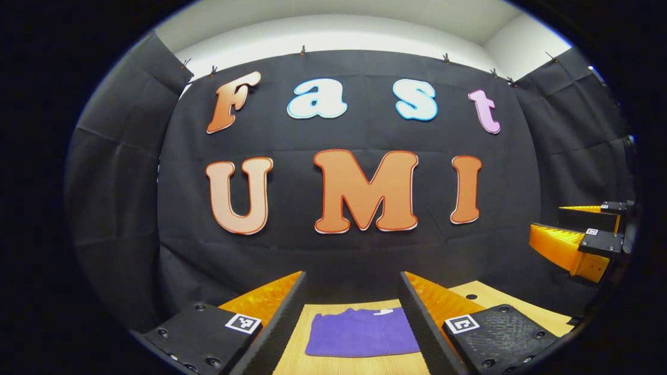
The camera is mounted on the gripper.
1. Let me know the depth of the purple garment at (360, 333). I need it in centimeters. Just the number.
49.1
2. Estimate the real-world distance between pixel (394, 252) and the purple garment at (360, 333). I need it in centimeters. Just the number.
38.1
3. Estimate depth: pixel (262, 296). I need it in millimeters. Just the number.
97
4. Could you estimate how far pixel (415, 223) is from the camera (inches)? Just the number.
26.6
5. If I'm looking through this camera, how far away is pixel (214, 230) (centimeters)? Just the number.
72.0
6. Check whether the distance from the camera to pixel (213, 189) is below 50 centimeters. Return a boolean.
false
